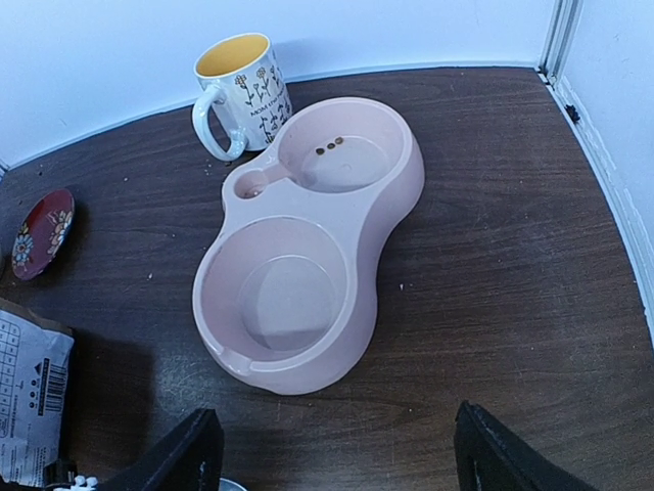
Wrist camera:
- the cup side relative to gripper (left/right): left
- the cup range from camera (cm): 29.8
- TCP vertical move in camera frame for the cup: up
